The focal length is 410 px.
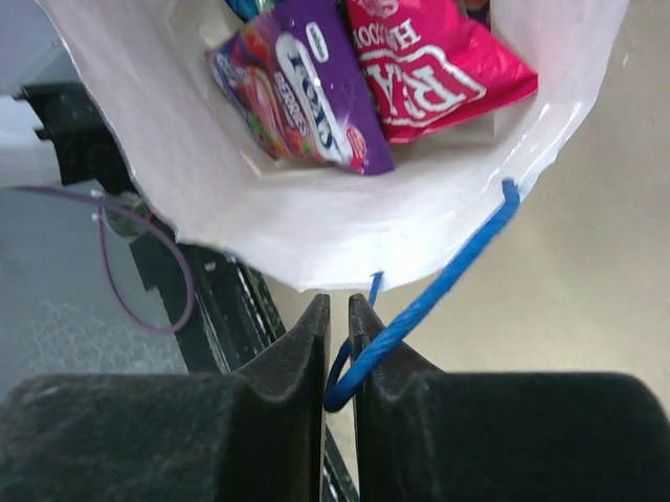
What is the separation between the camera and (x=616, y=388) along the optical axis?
3.3 centimetres

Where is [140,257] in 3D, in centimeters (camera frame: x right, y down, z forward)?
(-24.2, 0.1, 49.2)

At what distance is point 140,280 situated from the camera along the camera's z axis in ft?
1.609

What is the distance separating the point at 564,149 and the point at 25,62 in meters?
0.702

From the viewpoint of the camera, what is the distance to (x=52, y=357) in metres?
0.539

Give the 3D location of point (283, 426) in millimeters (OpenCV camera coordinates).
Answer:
(-7, 21, 51)

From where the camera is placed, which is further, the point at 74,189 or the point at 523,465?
the point at 74,189

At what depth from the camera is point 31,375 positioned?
0.550 metres

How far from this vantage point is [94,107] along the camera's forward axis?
1.204 ft

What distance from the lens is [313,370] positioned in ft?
0.289

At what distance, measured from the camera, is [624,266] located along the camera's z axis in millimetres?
318

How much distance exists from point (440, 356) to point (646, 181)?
8.49 inches

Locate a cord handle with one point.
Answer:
(452, 274)

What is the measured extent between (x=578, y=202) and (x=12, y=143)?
0.454 meters

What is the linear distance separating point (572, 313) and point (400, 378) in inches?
12.23

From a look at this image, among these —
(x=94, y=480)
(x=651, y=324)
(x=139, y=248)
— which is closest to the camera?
(x=94, y=480)

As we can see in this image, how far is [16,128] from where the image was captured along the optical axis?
0.325 meters

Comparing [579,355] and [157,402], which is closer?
[157,402]
